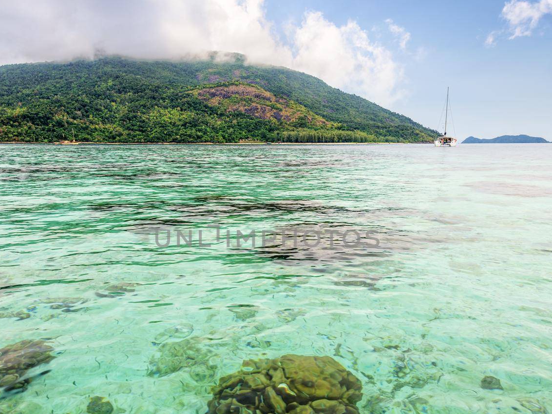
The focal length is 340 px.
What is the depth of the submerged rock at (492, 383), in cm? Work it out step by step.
Edge pixels: (480, 385), (502, 386)
Actual size ≈ 29.8 cm
Size in the image = √((502 - 480)² + (386 - 385)²) = 22 px
Depth = focal length × actual size / size in the image = 340 × 29.8 / 22 = 460.5 cm
